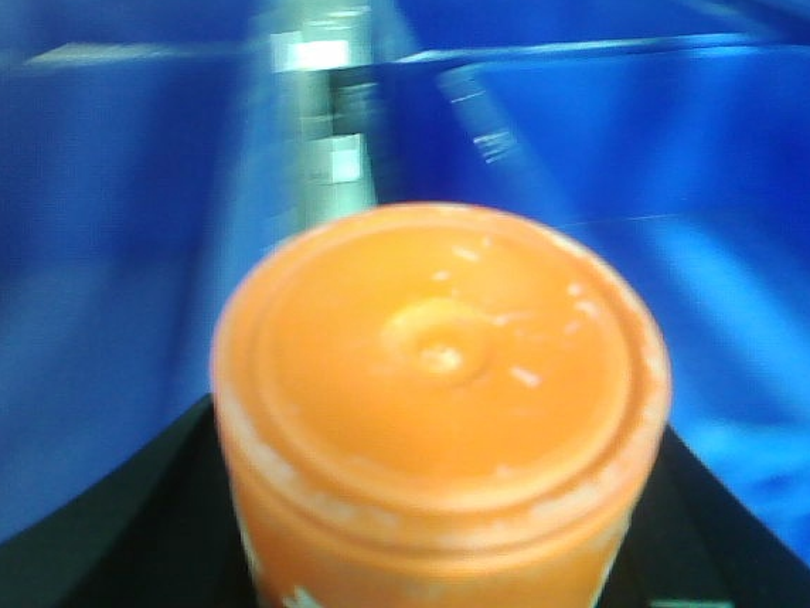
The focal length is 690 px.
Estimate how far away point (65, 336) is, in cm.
49.3
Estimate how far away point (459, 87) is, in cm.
52.5
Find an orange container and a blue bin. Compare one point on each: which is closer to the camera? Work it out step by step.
Orange container: at (443, 394), depth ≈ 7.9 cm
Blue bin: at (135, 189), depth ≈ 54.7 cm
Compare the depths: 7.9 < 54.7
Answer: orange container
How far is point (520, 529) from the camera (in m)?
0.071
